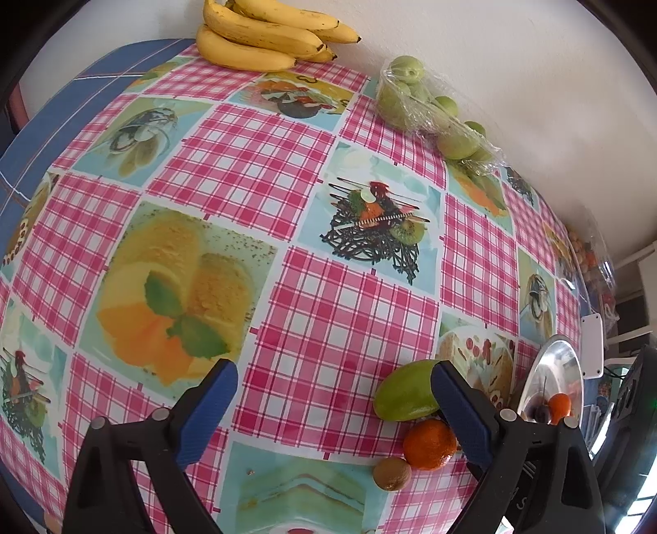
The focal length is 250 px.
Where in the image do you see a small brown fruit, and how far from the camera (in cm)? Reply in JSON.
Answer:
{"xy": [391, 473], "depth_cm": 12.5}

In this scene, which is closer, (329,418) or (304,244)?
(329,418)

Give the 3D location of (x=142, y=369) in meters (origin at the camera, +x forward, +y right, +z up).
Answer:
(0.116, -0.116, -0.049)

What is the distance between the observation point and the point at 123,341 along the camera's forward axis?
0.12 m

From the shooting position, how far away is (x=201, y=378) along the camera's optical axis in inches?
5.04

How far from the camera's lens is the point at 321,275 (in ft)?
0.55

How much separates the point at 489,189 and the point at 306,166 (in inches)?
10.00

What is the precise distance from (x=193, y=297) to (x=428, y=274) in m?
0.18

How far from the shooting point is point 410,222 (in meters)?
0.21

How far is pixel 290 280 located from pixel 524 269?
0.944 ft

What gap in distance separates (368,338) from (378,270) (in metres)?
0.05

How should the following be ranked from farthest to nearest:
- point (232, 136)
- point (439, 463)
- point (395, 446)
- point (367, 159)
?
point (367, 159), point (232, 136), point (395, 446), point (439, 463)

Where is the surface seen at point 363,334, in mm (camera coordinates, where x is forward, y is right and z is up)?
(167, 20, -30)

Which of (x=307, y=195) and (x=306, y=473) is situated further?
(x=307, y=195)

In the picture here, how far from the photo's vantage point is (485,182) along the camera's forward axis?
0.918ft

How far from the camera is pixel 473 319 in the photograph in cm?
20.1

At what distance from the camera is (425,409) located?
132 mm

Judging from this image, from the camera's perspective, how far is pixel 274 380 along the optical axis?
5.58 inches
